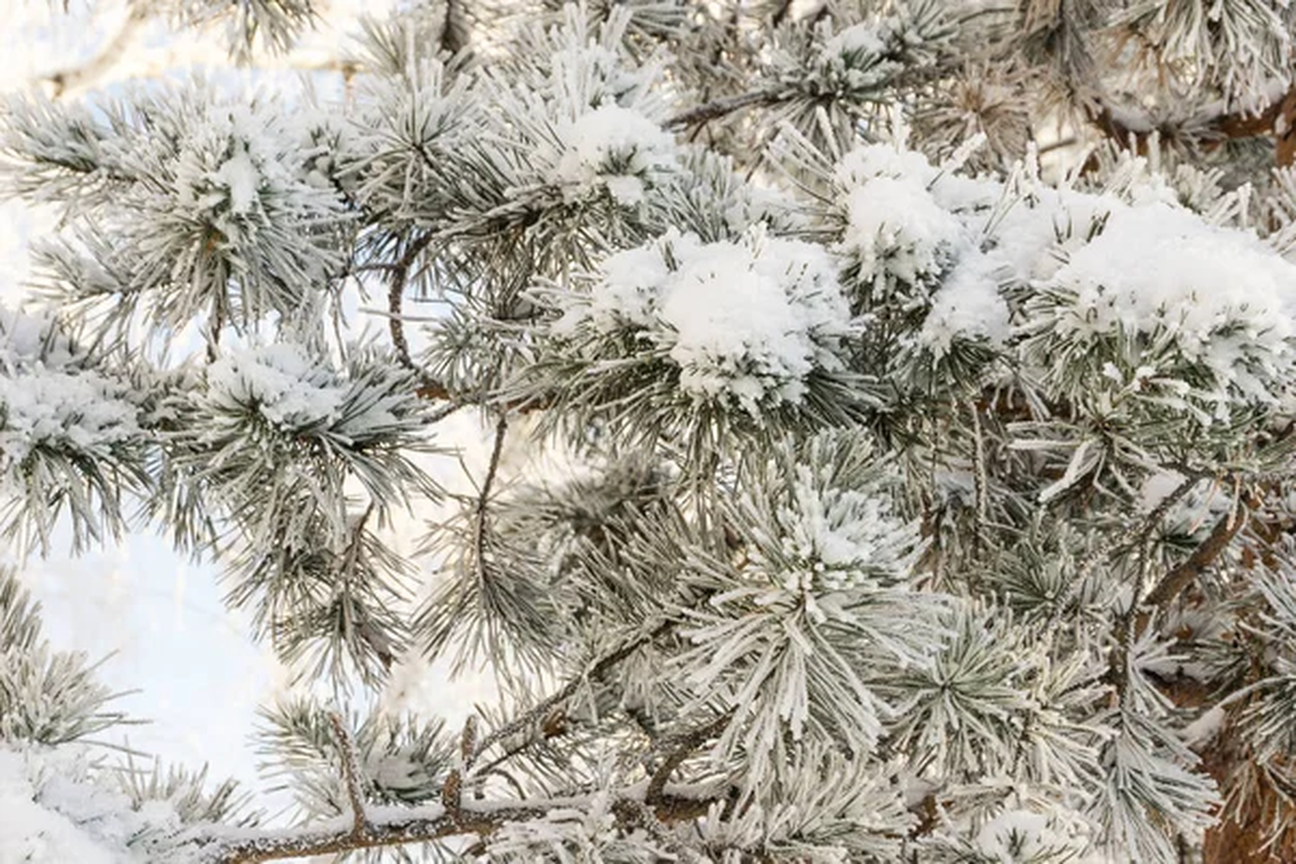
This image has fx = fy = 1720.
Q1. Next: overall length of the brown twig at <351, 774>.
A: 0.04 metres
B: 0.10 metres
C: 0.07 metres
D: 0.03 metres
A1. C

Q2. how long the clump of snow at <724, 314> is?
A: 0.05 metres
B: 0.12 metres
C: 0.20 metres
D: 0.08 metres
A2. B

Q3. Need the closer of the clump of snow at <724, 314> and the pine branch at <564, 694> to the camera.
A: the pine branch
B: the clump of snow
A3. B

Q4. How far should the jaws open to grab the brown twig at <351, 774>?
A: 0.01 metres
B: 0.02 metres
C: 0.04 metres
A4. A

